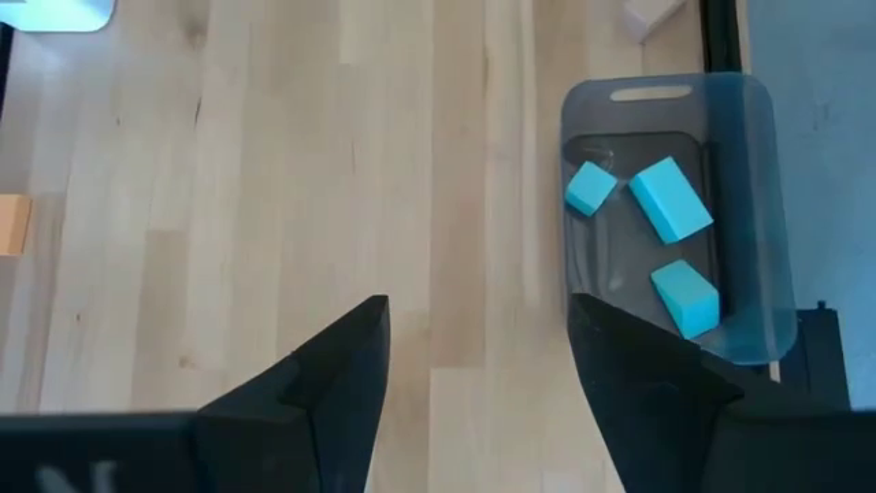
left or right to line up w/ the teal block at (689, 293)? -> For the teal block at (689, 293), it's right.
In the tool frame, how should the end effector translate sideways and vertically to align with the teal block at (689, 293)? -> Go 19.0 cm right and 10.1 cm down.
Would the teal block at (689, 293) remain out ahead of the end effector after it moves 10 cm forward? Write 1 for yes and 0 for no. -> 1
